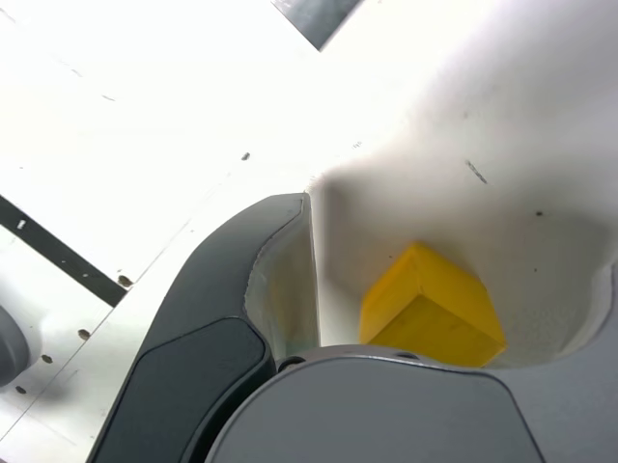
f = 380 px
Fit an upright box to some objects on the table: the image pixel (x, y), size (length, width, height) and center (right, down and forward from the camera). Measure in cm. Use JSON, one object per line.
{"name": "yellow cube", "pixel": [425, 305], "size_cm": [5.3, 3.0, 4.4], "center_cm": [4.8, 2.7, 15.4]}

